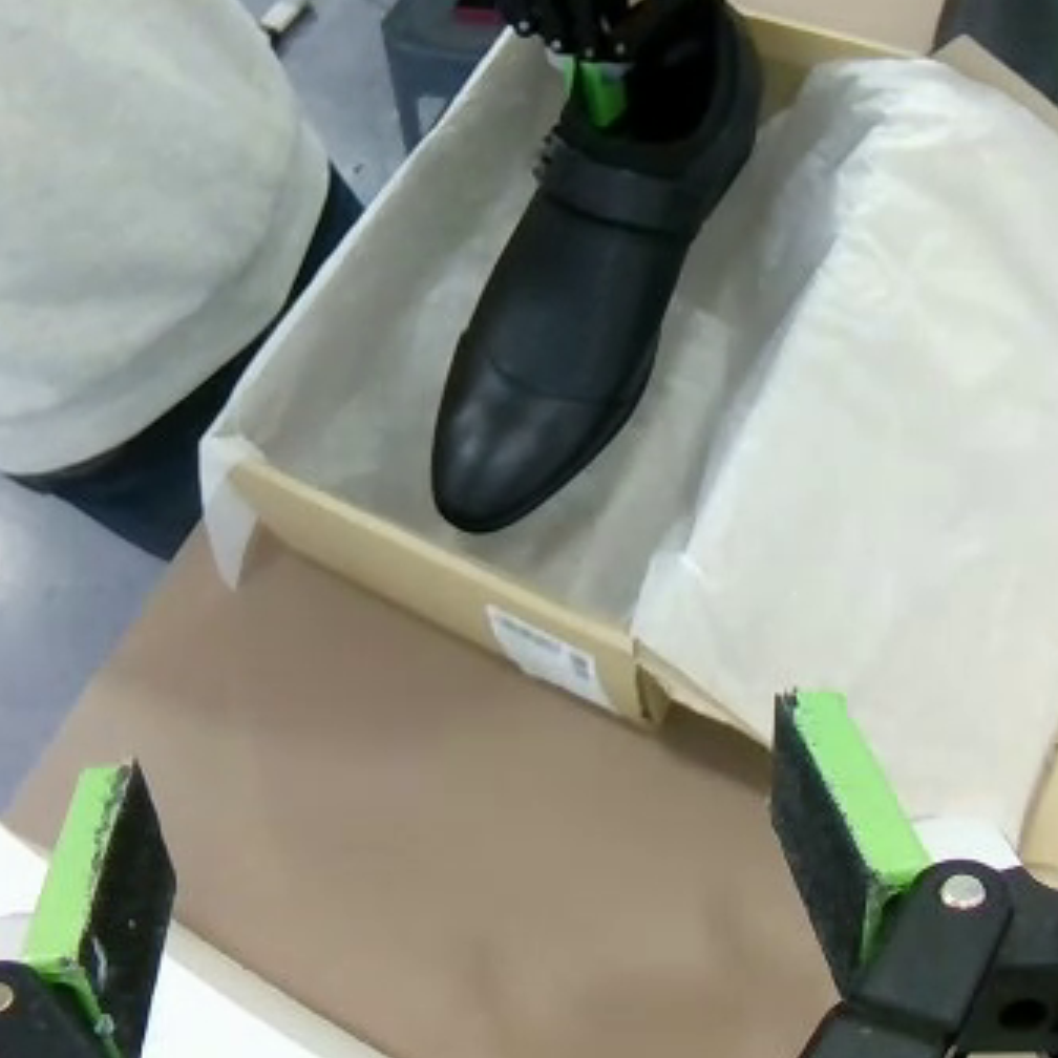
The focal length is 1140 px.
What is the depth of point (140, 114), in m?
0.595
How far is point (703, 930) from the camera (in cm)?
44.9
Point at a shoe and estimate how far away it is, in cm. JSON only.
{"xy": [552, 363], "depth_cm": 48.5}
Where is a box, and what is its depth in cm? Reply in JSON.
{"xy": [574, 647], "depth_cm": 43.7}
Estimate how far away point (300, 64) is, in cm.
217.3
